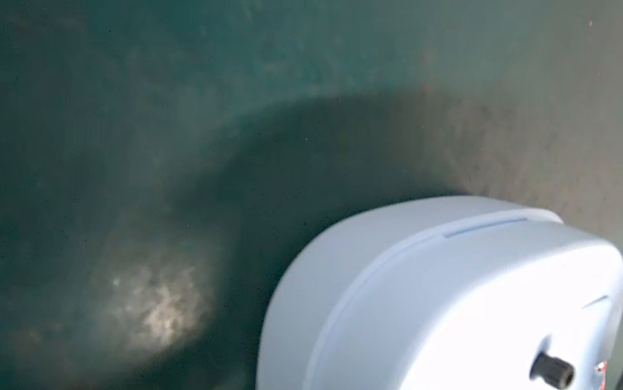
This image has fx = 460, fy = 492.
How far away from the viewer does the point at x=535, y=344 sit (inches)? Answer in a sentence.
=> The depth is 3.5 inches.
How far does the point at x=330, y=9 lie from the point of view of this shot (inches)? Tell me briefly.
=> About 3.4 inches.
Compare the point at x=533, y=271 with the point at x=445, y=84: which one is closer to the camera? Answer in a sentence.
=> The point at x=533, y=271 sits closer.
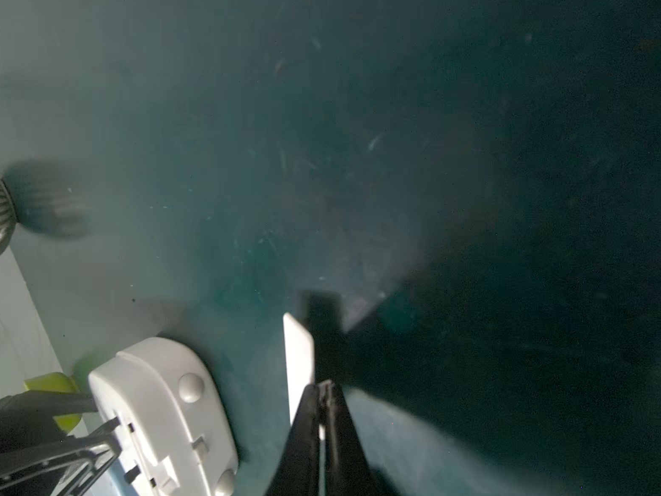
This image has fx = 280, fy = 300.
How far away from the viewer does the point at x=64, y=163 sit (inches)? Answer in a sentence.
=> The depth is 8.1 inches.
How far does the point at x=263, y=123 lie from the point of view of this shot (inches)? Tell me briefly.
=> About 3.6 inches.
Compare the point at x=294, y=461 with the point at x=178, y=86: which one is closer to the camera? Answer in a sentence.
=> The point at x=294, y=461 sits closer.
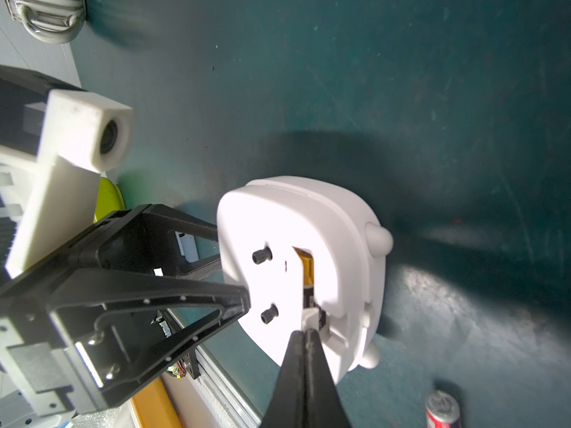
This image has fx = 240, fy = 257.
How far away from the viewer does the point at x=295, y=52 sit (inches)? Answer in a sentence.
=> The depth is 4.8 inches.
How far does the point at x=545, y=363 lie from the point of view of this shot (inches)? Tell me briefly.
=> About 3.2 inches.
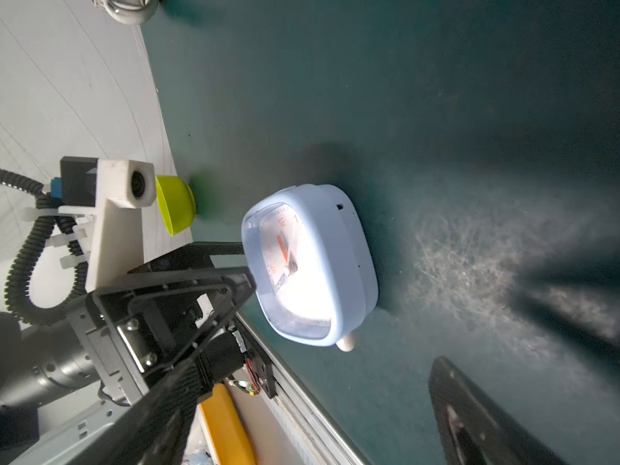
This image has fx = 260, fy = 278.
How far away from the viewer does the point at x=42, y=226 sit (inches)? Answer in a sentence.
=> The depth is 7.0 inches.
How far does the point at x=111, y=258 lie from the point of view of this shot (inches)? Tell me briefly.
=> About 6.5 inches.
